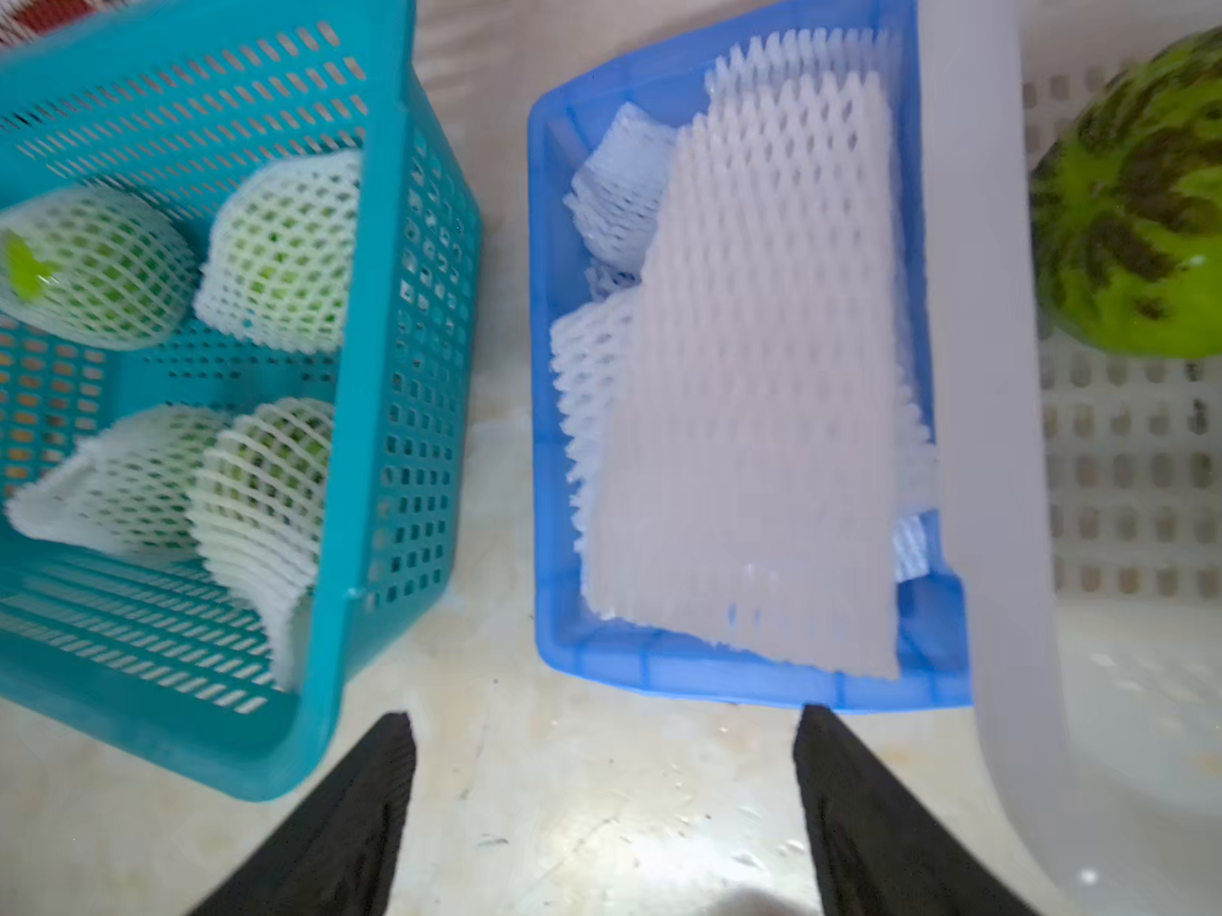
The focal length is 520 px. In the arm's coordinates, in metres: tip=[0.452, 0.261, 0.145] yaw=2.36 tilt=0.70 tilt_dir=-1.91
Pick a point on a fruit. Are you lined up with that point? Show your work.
Fruit: at (1182, 184)
Spot straight below the gripper: (675, 664)
Error right in the picture ≈ 0.123 m
Error up in the picture ≈ 0.111 m
Picture right, in the arm's axes = (cos(yaw), sin(yaw)) = (cos(2.36), sin(2.36)) = (-0.710, 0.704)
Picture up, in the arm's axes = (-sin(yaw), cos(yaw)) = (-0.704, -0.710)
Move = error right × picture right + error up × picture up = 0.123 × (-0.710, 0.704) + 0.111 × (-0.704, -0.710) = (-0.165, 0.008) m
Goal = tip + move = (0.452, 0.261) + (-0.165, 0.008) = (0.287, 0.269) m
Length of the move = √((-0.165)² + 0.008²) = 0.165 m
Lined up (within 0.02 m)? 0.165 ≥ 0.02, so no
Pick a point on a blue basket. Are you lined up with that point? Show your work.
Blue basket: at (149, 104)
Spot straight below the gripper: (675, 664)
Error right in the picture ≈ -0.242 m
Error up in the picture ≈ 0.225 m
Picture right, in the arm's axes = (cos(yaw), sin(yaw)) = (cos(2.36), sin(2.36)) = (-0.710, 0.704)
Picture up, in the arm's axes = (-sin(yaw), cos(yaw)) = (-0.704, -0.710)
Move = error right × picture right + error up × picture up = -0.242 × (-0.710, 0.704) + 0.225 × (-0.704, -0.710) = (0.013, -0.330) m
Goal = tip + move = (0.452, 0.261) + (0.013, -0.330) = (0.465, -0.069) m
Length of the move = √(0.013² + (-0.330)²) = 0.330 m
Lined up (within 0.02 m)? 0.330 ≥ 0.02, so no
